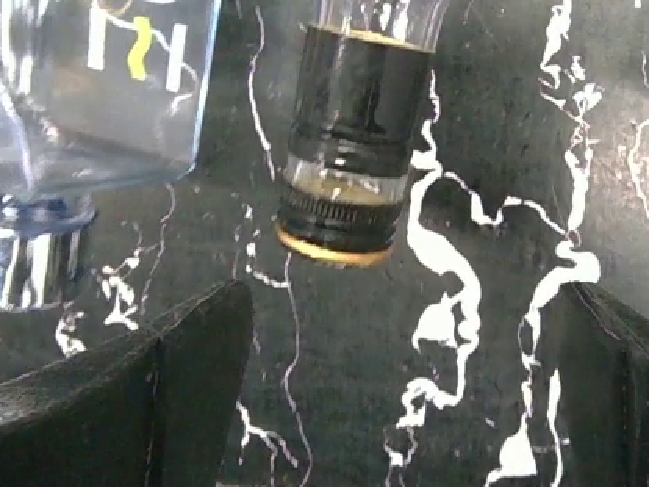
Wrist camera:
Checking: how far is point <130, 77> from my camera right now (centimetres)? ~16.9 cm
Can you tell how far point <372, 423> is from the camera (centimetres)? ~25.7 cm
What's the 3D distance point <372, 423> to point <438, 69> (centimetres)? ~13.3 cm
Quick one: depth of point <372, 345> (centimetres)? ~24.4 cm
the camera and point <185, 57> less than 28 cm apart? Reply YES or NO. YES
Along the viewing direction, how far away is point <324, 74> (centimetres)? ~14.8 cm
